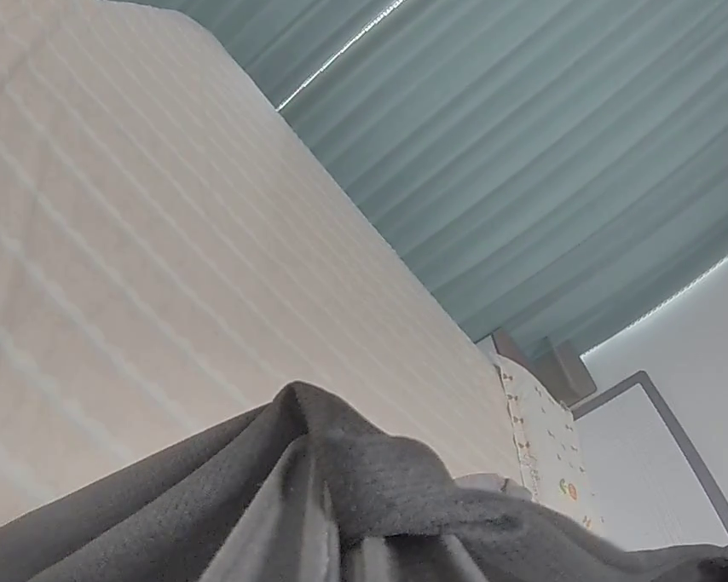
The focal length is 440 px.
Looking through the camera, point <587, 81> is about 141 centimetres away.
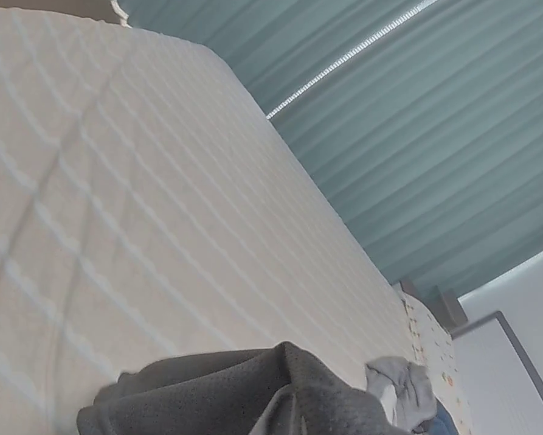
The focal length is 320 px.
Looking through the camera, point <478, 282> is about 181 centimetres away.
